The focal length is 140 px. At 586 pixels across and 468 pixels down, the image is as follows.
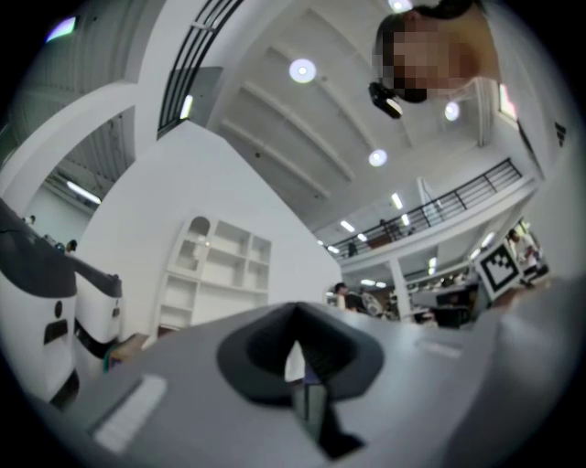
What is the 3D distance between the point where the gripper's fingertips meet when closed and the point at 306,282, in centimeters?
215.3

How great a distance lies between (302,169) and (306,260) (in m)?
4.503

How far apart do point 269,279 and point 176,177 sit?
65.29 inches

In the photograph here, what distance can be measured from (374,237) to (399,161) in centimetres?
340.0

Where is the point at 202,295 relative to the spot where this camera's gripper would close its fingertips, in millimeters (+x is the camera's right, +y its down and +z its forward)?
(-894, 549, 1021)

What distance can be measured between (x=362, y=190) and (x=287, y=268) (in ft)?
17.263

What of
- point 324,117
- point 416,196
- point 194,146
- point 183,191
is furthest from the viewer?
point 416,196

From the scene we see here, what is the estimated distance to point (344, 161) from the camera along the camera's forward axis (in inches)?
202.85

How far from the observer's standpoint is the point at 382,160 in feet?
11.508

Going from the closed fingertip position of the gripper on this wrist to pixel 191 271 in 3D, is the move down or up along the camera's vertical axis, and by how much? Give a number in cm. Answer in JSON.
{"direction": "down", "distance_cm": 25.8}

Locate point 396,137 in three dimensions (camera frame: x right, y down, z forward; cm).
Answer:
(387.4, -364.6, 382.7)

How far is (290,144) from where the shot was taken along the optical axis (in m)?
4.614

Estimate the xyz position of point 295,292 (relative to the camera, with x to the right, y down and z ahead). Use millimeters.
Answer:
(19, 843, 1902)

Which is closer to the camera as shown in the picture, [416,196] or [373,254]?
[373,254]

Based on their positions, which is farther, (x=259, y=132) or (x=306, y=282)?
(x=259, y=132)

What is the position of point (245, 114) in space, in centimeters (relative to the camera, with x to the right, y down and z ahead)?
(-161.4, -401.8, 362.1)

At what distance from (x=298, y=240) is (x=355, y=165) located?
4.901 meters

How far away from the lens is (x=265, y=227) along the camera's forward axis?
1992 mm

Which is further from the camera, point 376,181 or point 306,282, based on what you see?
point 376,181

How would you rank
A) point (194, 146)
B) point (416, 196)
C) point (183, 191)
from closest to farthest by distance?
point (183, 191) < point (194, 146) < point (416, 196)

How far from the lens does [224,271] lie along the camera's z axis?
1.381m

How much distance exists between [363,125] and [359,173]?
2114 mm

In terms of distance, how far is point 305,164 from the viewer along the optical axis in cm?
528.9

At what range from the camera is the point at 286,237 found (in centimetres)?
222.6

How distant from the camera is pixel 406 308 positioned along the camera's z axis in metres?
2.803

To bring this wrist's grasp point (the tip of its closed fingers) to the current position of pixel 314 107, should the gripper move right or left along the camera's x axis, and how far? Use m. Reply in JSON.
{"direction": "right", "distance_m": 0.662}

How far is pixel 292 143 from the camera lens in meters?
4.560
